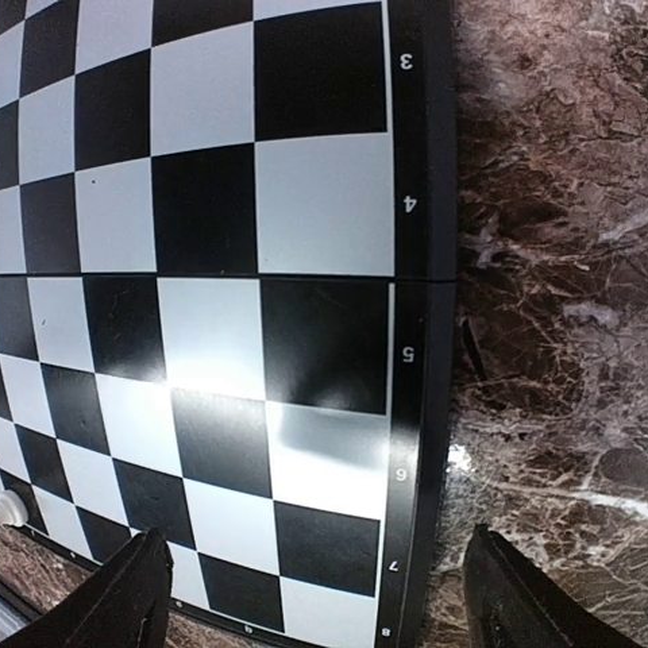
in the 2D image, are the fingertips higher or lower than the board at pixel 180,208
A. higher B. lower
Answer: B
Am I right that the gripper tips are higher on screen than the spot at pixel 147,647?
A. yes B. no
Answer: A
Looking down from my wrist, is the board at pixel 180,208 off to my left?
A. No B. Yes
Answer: B
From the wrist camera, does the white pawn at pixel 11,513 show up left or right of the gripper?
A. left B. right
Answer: A
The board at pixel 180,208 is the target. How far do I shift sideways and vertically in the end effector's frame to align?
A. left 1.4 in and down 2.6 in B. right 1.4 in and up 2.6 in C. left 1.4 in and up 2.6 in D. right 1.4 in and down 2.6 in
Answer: C
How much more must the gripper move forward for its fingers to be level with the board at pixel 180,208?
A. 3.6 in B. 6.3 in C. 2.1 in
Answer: C
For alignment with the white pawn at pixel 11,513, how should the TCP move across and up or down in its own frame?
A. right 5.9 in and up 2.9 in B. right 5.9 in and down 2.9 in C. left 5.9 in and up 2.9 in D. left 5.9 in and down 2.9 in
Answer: D
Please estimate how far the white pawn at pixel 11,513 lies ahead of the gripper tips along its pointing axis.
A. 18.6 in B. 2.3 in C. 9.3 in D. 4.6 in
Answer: B
